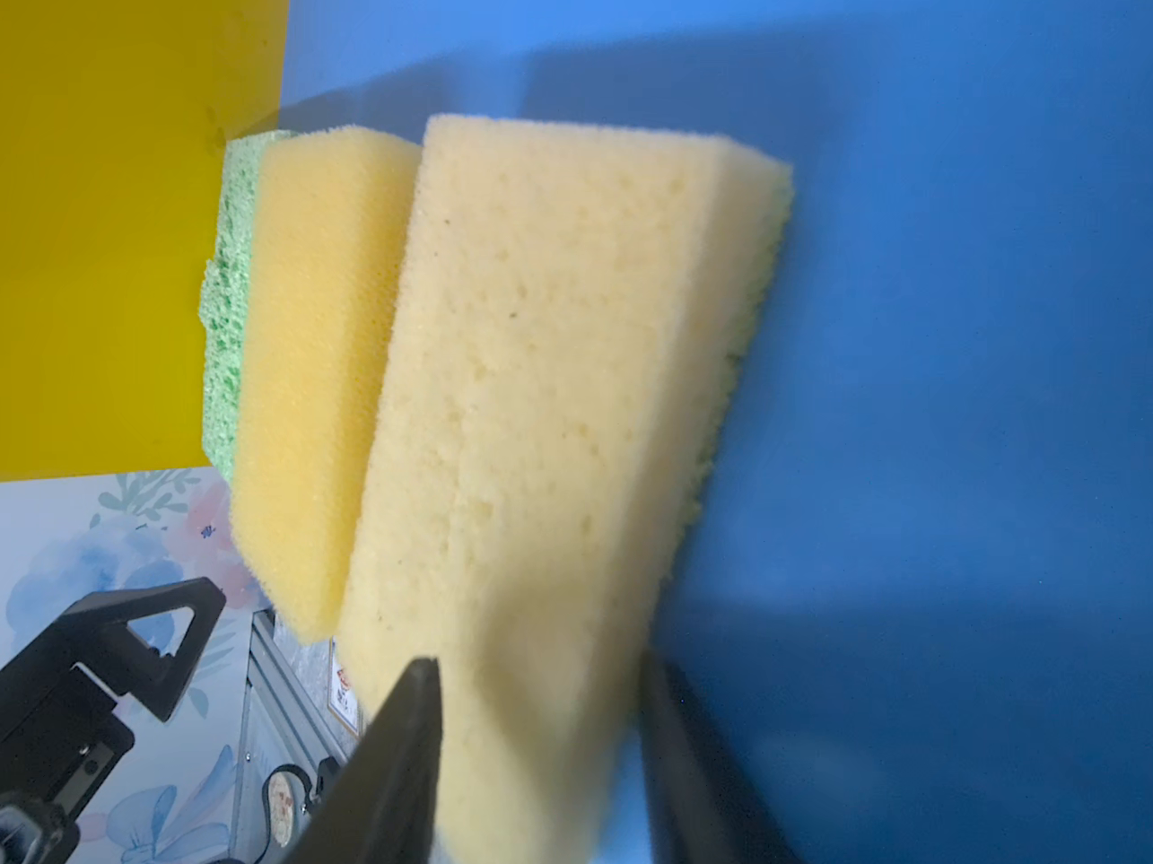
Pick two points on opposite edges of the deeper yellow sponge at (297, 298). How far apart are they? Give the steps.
Actual span ≈ 11.3 cm
Edge pixels: (252, 570), (326, 131)
Span in the image = sqrt((326 - 252)^2 + (570 - 131)^2) = 445 px
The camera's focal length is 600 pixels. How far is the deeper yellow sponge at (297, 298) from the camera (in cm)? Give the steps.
Depth = focal length * actual span / span in the image = 600 * 11.3 / 445 = 15.2 cm
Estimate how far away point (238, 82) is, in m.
0.235
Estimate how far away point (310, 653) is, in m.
0.551
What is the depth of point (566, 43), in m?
0.118
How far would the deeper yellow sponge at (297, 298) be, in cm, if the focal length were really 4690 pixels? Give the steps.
Depth = focal length * actual span / span in the image = 4690 * 11.3 / 445 = 119.1 cm
